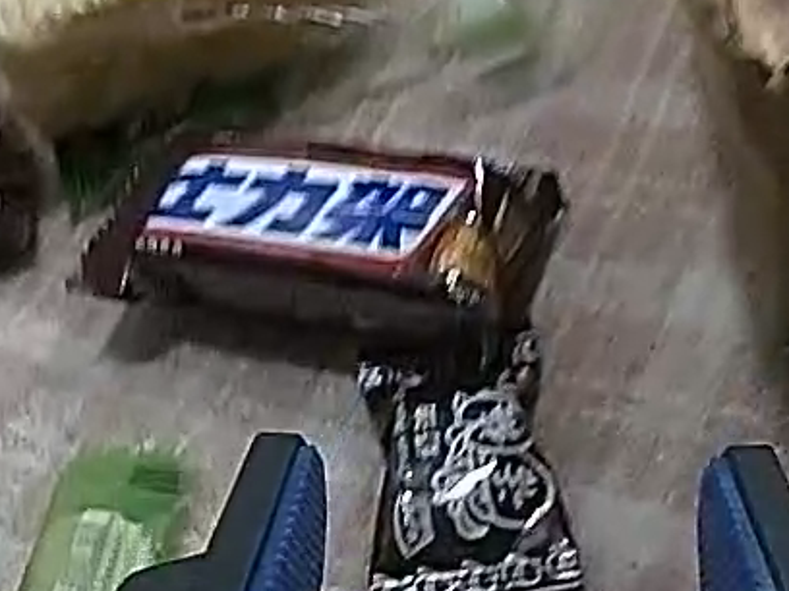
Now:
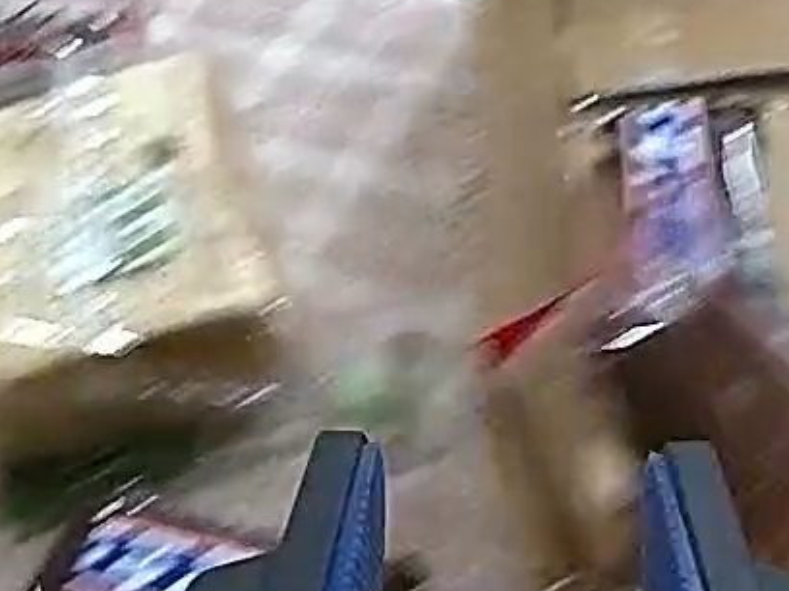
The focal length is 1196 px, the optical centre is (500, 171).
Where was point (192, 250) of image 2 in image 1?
out of view
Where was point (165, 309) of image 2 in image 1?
out of view
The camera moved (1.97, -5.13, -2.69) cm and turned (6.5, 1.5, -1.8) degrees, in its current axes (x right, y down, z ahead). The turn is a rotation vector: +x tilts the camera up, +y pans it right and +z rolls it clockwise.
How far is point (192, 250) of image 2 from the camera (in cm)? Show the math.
Same point in image 1: out of view, so can't triangulate
Depth by eye ≈ 25.4 cm
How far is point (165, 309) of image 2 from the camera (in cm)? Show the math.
Same point in image 1: out of view, so can't triangulate
Depth by eye ≈ 24.0 cm
